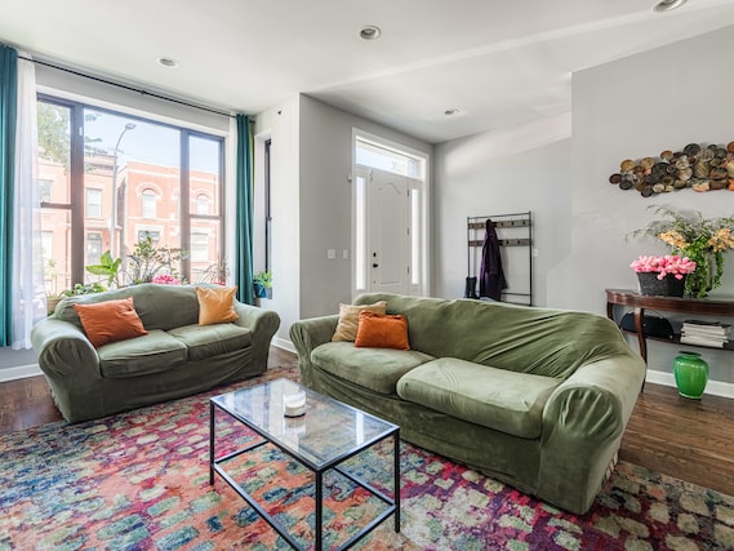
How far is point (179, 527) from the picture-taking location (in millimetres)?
1609

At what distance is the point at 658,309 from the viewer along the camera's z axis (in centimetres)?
304

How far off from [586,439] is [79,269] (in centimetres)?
459

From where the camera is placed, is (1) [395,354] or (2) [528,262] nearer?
(1) [395,354]

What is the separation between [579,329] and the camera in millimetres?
2294

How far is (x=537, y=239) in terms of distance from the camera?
5.18 meters

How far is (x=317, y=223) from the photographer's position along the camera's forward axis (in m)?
4.56

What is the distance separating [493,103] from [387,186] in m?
1.69

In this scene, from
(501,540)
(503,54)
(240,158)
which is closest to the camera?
(501,540)

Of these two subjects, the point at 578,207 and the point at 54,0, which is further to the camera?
the point at 578,207

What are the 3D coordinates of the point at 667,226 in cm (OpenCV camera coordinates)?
(256, -42, 336)

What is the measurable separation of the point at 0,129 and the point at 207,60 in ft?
6.01

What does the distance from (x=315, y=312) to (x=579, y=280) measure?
9.25 ft

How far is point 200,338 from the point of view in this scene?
10.5 ft

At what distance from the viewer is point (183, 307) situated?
368 cm

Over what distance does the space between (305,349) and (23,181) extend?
2.95m

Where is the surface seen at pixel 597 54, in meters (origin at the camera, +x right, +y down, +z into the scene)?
(2.05, -1.96, 3.50)

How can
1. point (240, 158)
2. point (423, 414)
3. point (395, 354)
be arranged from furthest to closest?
point (240, 158) → point (395, 354) → point (423, 414)

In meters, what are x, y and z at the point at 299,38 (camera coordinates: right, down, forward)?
(-0.56, -1.98, 3.24)

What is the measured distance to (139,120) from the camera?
173 inches

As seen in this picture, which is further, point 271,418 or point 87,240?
point 87,240

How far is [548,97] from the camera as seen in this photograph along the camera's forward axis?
4.42m

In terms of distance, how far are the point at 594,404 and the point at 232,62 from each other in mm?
3920
